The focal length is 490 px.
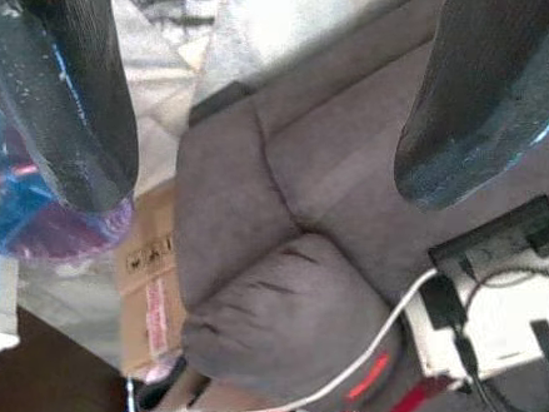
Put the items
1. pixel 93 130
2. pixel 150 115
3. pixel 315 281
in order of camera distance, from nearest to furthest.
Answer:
pixel 93 130 → pixel 315 281 → pixel 150 115

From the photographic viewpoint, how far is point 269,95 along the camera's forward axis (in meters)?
0.93

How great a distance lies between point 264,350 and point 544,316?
0.49 meters

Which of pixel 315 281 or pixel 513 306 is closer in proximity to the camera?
pixel 315 281

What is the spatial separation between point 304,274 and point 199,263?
0.20 meters

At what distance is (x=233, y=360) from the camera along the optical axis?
2.396 ft

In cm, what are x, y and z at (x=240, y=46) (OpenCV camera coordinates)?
(-6.8, -31.7, 97.5)

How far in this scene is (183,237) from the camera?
85.8 cm

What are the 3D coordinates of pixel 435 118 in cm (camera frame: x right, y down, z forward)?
(2.7, -1.5, 8.6)

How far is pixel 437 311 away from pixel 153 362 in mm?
569

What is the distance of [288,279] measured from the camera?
711 millimetres

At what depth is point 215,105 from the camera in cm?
102.9

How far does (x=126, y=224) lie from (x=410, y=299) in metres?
0.56

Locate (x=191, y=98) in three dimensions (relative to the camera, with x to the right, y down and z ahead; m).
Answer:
(-0.177, -0.230, 1.041)

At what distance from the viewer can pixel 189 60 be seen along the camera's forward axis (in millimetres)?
966

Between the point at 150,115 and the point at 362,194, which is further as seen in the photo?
the point at 150,115

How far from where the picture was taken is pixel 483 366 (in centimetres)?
89.1

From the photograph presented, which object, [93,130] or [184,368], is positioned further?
[184,368]

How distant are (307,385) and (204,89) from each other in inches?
24.18

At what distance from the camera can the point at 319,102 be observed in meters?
0.86

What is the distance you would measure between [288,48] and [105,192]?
3.217ft

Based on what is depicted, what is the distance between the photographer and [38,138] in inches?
2.39

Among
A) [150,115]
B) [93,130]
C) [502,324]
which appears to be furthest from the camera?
[150,115]
